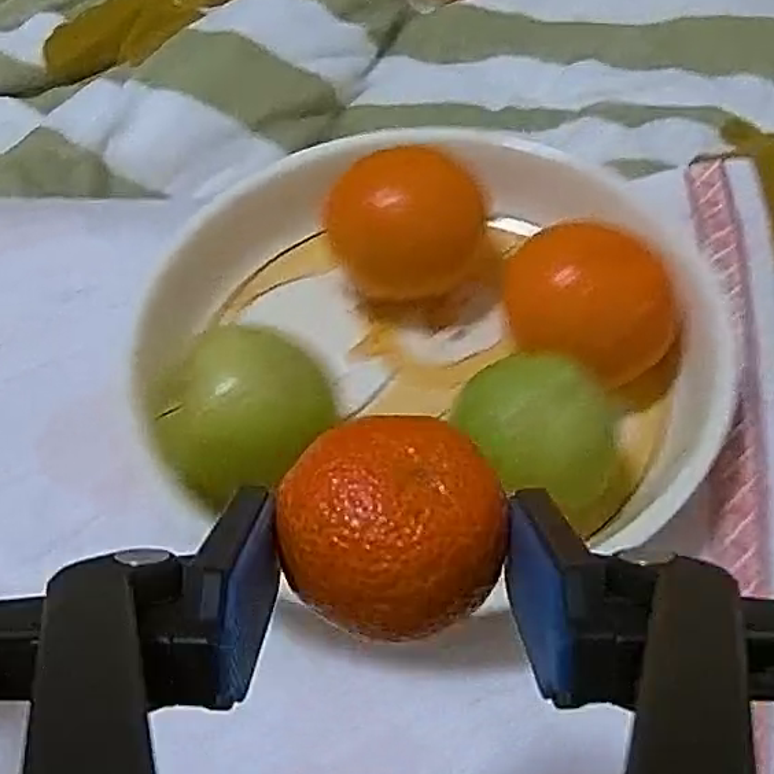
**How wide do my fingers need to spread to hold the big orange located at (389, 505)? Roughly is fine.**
To fit around the big orange located at (389, 505), the fingers should spread 0.03m.

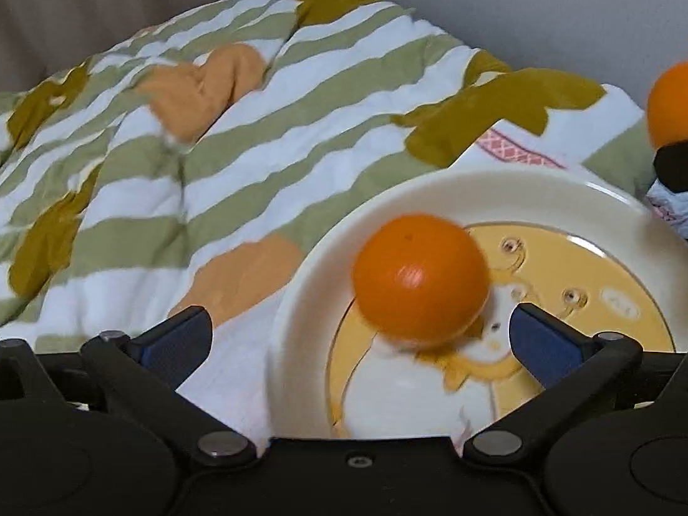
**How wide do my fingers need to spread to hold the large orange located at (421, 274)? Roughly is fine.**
To fit around the large orange located at (421, 274), the fingers should spread 0.05m.

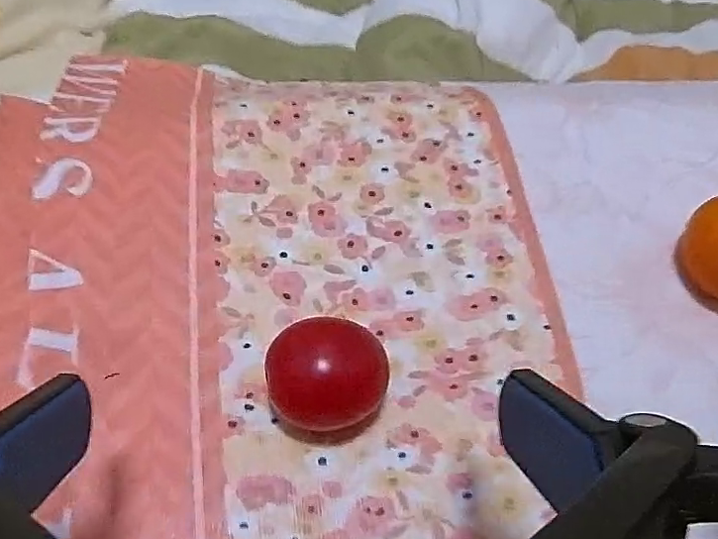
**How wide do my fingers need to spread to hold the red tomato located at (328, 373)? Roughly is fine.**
To fit around the red tomato located at (328, 373), the fingers should spread 0.03m.

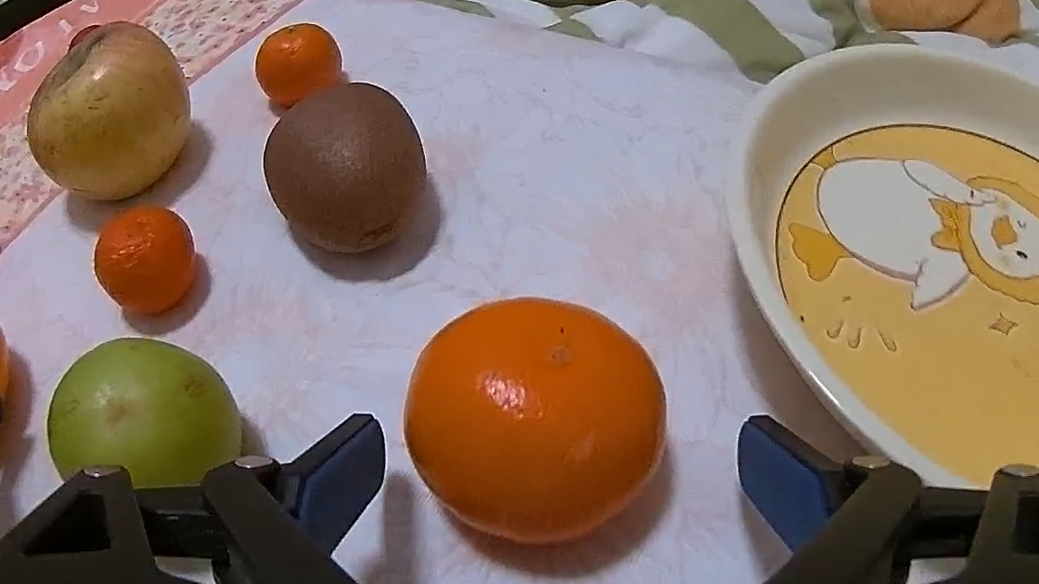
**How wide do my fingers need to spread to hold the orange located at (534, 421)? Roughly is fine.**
To fit around the orange located at (534, 421), the fingers should spread 0.06m.

